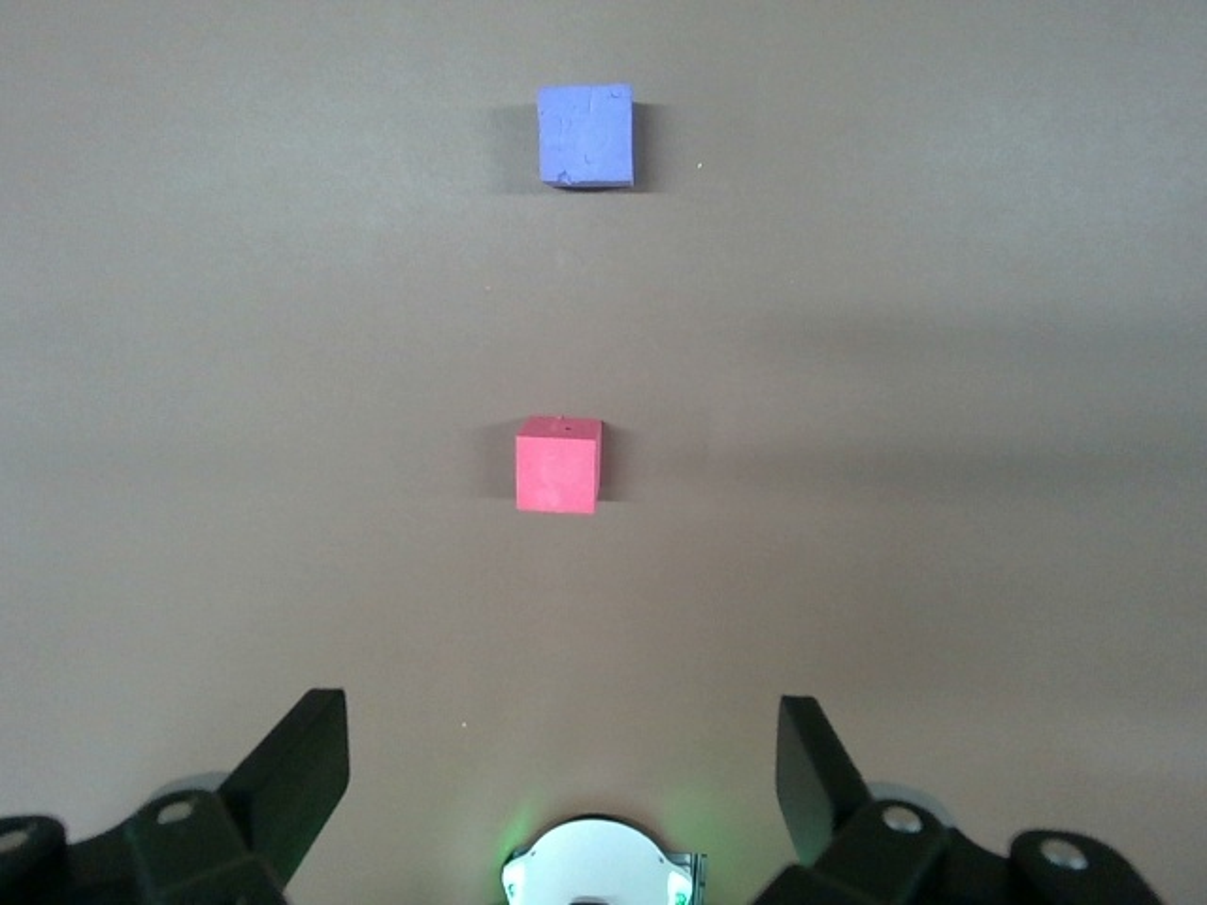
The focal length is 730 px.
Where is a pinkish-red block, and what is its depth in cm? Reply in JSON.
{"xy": [555, 447], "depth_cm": 54.3}
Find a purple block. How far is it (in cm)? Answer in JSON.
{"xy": [585, 121], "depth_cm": 47.5}
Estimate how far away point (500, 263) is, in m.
0.56
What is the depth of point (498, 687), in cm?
67.5
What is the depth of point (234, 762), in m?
0.72
